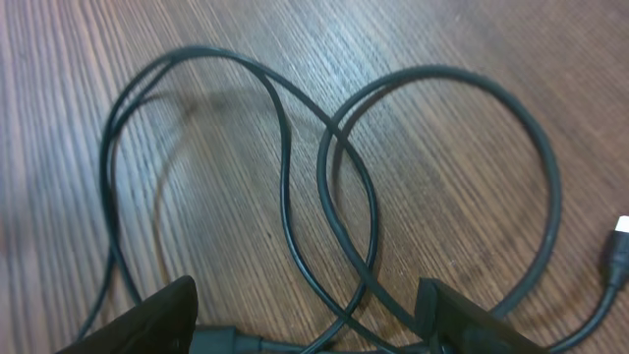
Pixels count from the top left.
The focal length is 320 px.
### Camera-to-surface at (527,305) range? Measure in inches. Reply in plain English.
The z-distance from the camera to the surface at (527,305) is 4.8 inches.

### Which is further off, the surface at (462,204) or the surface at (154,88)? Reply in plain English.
Of the surface at (462,204) and the surface at (154,88), the camera is farther from the surface at (154,88).

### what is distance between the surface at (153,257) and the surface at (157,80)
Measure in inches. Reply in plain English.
In the real scene, the surface at (153,257) and the surface at (157,80) are separated by 4.1 inches, point to point.

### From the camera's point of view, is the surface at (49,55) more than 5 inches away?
Yep.

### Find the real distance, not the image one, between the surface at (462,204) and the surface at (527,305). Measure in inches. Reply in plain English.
The direct distance between the surface at (462,204) and the surface at (527,305) works out to 1.8 inches.

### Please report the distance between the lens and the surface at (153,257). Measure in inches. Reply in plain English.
The surface at (153,257) sits 6.5 inches from the camera.

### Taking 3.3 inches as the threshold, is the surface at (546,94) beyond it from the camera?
Yep.

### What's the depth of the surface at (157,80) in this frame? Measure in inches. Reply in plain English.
The z-distance from the camera to the surface at (157,80) is 7.5 inches.

